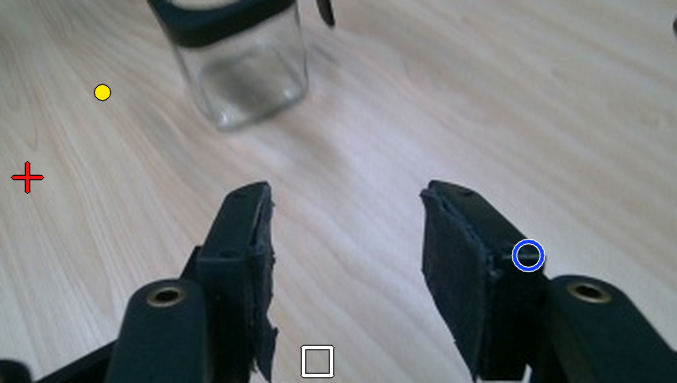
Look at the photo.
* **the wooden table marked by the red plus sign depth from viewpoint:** 273mm.
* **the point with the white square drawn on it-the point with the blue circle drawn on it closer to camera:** The point with the blue circle drawn on it.
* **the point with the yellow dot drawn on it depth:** 313mm.
